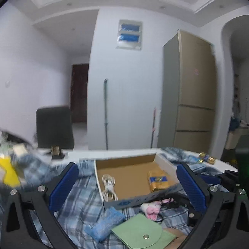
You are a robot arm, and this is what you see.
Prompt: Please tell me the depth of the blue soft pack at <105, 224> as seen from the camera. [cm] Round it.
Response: 16

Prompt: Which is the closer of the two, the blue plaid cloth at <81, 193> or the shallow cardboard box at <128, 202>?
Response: shallow cardboard box

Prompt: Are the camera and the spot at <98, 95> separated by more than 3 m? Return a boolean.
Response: false

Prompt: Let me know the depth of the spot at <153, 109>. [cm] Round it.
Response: 151

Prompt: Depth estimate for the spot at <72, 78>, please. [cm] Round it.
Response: 370

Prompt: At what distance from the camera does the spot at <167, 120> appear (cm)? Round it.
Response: 128

